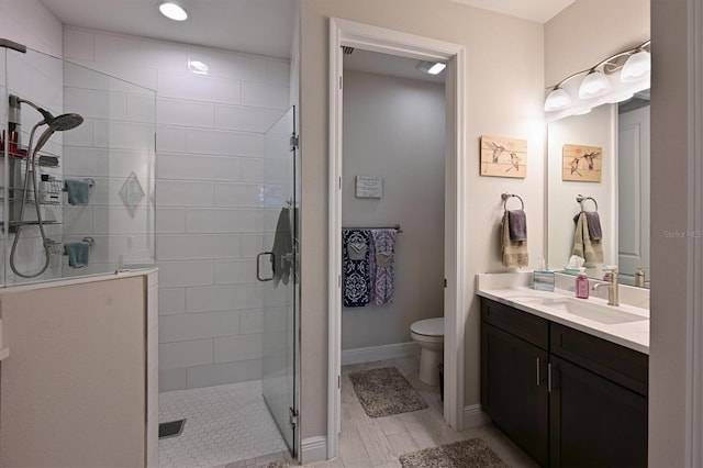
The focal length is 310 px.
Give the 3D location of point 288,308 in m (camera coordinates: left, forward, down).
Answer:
(0.38, 1.85, 0.45)

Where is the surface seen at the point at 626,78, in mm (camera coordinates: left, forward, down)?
(-1433, 1604, -809)

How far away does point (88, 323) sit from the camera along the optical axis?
4.14ft

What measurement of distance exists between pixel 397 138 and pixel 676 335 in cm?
265

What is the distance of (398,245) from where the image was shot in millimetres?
3002

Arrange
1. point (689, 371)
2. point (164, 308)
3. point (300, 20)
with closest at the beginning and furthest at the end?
point (689, 371)
point (300, 20)
point (164, 308)

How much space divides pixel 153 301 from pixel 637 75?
268cm

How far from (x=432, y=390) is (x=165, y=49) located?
328cm

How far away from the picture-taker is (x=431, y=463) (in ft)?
5.39

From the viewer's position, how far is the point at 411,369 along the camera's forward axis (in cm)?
276

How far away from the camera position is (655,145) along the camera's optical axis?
64 centimetres

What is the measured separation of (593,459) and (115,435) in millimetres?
2052

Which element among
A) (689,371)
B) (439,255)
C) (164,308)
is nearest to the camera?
(689,371)

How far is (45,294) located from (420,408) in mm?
2165

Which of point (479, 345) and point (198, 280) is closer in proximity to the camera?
point (479, 345)

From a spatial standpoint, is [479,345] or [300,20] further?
[479,345]

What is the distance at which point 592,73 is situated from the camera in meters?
1.76

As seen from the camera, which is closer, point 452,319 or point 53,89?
point 53,89

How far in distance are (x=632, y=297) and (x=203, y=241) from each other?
2758 millimetres

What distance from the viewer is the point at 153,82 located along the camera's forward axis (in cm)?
227

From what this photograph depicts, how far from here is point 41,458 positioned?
1154 millimetres

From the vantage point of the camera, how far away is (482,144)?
6.45 feet

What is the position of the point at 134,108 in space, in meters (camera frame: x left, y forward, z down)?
(1.12, 1.59, -0.65)
